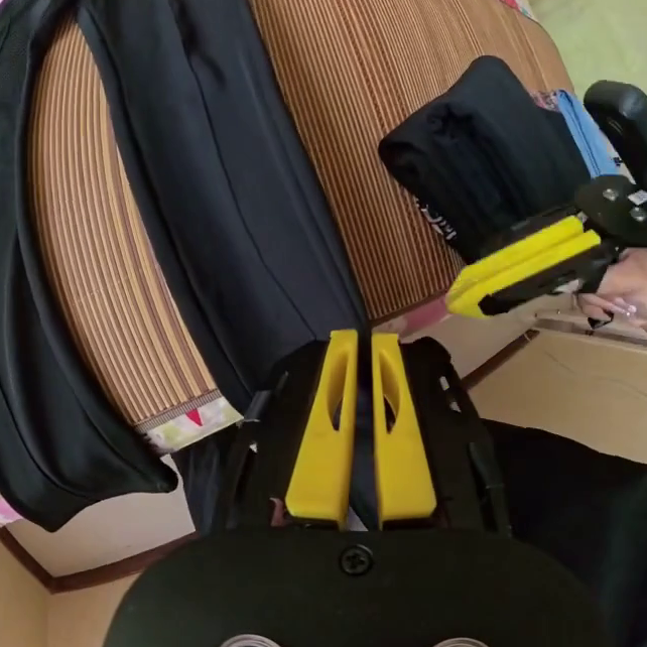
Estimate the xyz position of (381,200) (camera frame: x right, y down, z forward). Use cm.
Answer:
(6.7, -15.1, 32.2)

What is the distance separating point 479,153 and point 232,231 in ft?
0.951

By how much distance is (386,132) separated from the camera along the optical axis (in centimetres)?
31.4

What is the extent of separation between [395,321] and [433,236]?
0.132m

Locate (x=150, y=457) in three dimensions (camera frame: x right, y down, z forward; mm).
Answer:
(-198, 142, 265)

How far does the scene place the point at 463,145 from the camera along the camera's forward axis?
0.268 metres

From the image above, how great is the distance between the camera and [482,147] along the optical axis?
10.30 inches

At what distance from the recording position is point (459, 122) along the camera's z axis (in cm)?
25.7

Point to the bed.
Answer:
[365, 47]

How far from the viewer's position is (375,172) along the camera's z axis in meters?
0.315

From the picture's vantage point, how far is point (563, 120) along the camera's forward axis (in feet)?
0.899

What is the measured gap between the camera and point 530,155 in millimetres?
249

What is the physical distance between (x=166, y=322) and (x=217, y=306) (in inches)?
2.08

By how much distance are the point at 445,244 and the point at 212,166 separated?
1.000ft

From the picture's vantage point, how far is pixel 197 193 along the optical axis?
0.243 m
